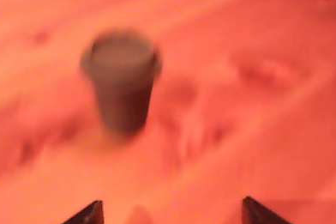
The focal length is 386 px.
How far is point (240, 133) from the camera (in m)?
0.190
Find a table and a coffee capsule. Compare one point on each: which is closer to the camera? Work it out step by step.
Table: pixel (308, 87), depth ≈ 21.7 cm
Coffee capsule: pixel (123, 80), depth ≈ 16.3 cm
Depths: 16.3 < 21.7
Answer: coffee capsule
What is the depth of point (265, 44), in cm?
24.9
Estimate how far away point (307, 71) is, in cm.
22.8
